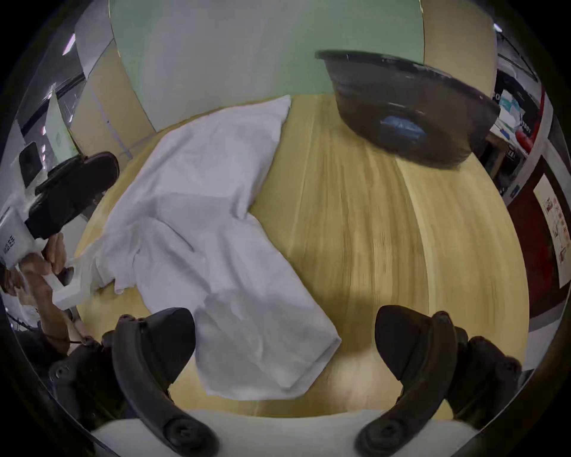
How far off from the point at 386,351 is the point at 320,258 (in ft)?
0.332

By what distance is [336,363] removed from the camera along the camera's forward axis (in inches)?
4.08

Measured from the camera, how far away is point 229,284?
0.150m

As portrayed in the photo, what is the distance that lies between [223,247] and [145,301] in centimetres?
13.4

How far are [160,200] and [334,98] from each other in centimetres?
50.4

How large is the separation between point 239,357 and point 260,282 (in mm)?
70

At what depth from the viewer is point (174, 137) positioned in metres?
0.354

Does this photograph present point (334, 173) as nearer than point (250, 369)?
No

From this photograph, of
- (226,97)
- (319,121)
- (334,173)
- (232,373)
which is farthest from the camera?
(226,97)

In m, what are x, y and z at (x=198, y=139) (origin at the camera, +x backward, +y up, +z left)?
(-0.345, 0.221, 0.214)

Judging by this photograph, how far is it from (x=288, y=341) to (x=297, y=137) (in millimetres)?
302

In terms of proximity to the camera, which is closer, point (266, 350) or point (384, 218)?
point (266, 350)

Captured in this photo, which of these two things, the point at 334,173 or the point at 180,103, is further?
the point at 180,103

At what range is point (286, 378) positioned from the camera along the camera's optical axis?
96mm

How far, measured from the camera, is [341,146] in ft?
0.794

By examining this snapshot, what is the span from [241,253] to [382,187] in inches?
7.19

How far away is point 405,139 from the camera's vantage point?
0.185 metres

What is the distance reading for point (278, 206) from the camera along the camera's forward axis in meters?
0.195

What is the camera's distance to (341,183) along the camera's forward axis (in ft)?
0.652

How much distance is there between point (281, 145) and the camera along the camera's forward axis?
26.6 centimetres

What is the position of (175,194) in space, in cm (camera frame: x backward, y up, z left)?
(-24.5, 5.9, 18.8)

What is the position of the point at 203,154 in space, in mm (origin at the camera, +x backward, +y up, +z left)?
(-295, 150, 166)

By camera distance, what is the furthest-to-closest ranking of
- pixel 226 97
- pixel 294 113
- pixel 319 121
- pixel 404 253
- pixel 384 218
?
pixel 226 97
pixel 294 113
pixel 319 121
pixel 384 218
pixel 404 253
